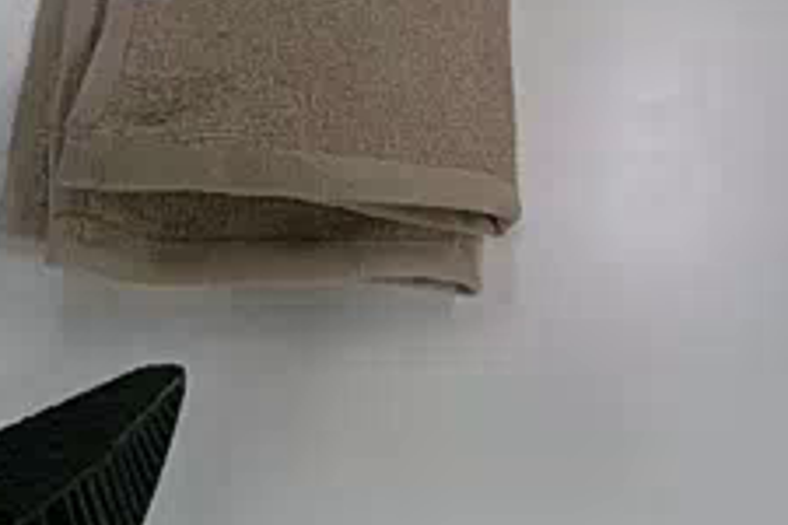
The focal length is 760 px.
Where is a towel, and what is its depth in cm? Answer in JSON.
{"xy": [264, 134], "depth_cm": 25.7}
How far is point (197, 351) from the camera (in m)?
0.250
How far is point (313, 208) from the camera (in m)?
0.269
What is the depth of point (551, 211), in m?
0.336
